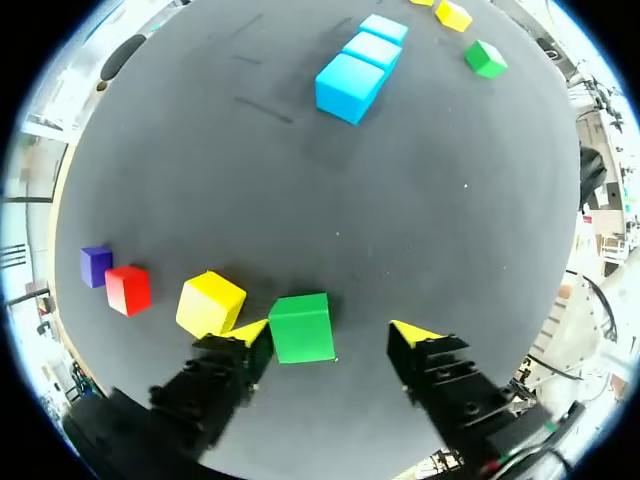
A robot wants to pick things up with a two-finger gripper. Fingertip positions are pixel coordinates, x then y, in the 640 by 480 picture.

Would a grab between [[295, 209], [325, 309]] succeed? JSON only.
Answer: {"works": false, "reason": "finger_hits_object"}

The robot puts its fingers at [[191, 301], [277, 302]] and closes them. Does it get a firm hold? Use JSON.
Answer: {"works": false, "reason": "finger_hits_object"}

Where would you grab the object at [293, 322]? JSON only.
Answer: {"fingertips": [[262, 323], [349, 318]]}

